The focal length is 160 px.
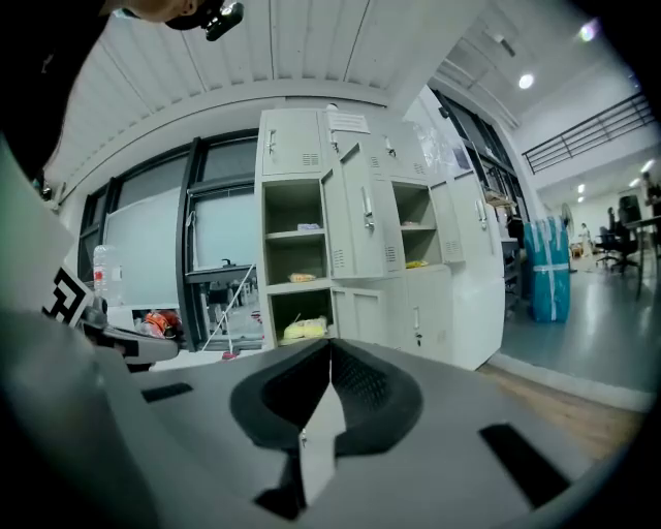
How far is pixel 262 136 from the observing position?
0.585 meters

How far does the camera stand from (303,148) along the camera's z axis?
61.3 centimetres

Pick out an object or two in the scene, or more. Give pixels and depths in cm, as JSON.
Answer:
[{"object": "lockers", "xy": [351, 232], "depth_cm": 49.0}]

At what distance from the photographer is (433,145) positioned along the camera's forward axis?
0.815m

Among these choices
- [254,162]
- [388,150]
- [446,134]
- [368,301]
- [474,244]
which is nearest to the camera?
[368,301]

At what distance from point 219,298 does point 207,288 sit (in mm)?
159

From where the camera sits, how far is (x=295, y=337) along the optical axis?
0.601 meters

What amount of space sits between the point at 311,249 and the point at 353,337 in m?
0.637

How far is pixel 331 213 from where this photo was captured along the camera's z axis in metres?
0.588

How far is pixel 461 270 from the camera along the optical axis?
661mm

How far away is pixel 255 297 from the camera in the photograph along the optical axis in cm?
130.6

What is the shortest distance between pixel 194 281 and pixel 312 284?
4.130ft

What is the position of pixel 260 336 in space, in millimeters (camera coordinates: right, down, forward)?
(-637, 701, 1292)

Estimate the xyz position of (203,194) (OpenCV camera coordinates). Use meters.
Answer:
(-1.204, -0.634, 1.187)

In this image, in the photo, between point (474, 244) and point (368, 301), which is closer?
point (368, 301)

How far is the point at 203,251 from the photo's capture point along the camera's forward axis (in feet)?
3.916

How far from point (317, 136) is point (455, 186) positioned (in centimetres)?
71.8

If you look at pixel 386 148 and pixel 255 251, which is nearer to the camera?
pixel 386 148
